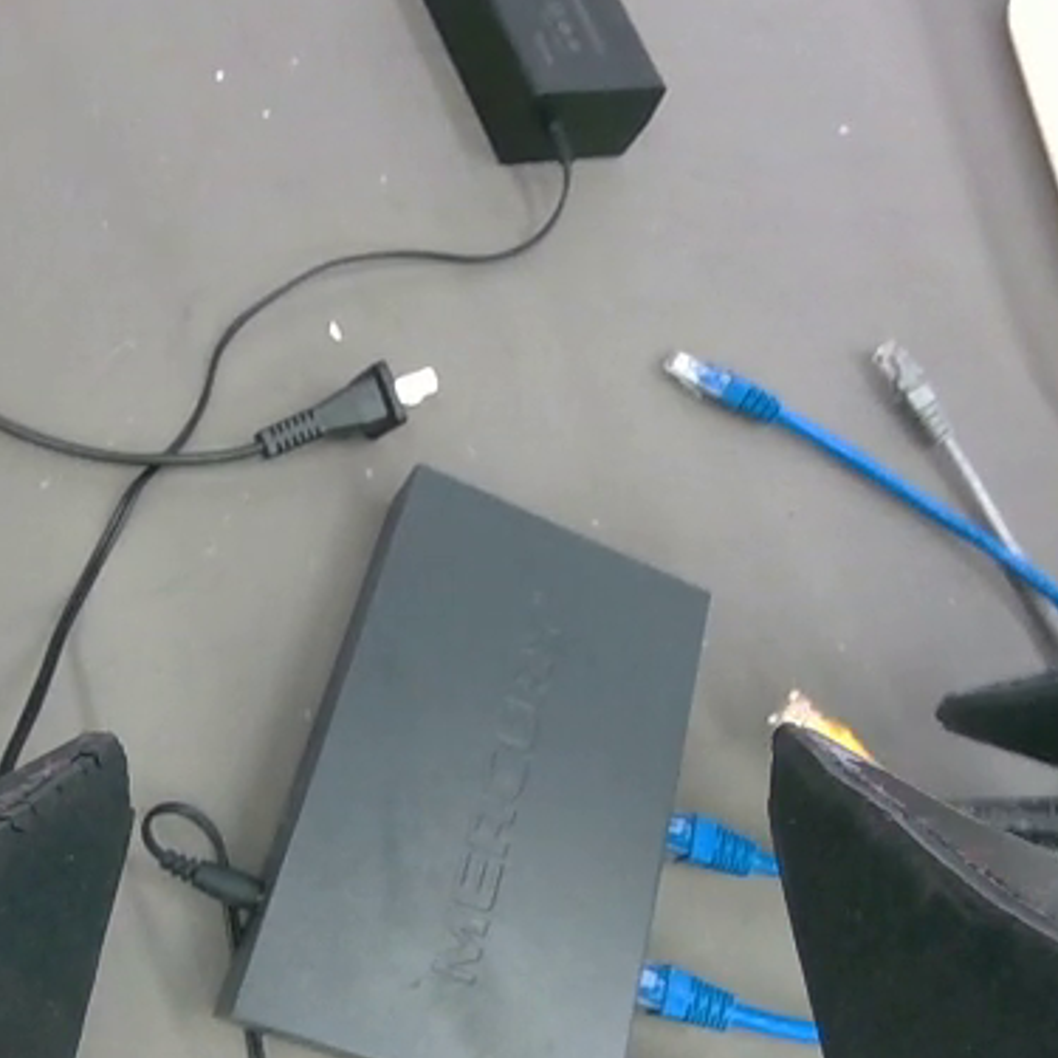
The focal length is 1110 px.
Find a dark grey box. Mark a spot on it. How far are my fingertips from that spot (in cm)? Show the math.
Where the fingertips would meet: pixel (445, 759), depth: about 14.9 cm
Dark grey box: pixel (452, 932), depth: about 27.3 cm
Ahead = object depth - fingertip depth = 27.3 - 14.9 = 12.4 cm
Right of the fingertips: about 0.3 cm
Down from the fingertips: about 5.9 cm
Straight-line distance = sqrt(ahead^2 + right^2 + down^2) = sqrt(12.4^2 + 0.3^2 + 5.9^2) = 13.7 cm
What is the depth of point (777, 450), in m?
0.404
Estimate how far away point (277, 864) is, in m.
0.268
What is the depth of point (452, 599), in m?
0.308
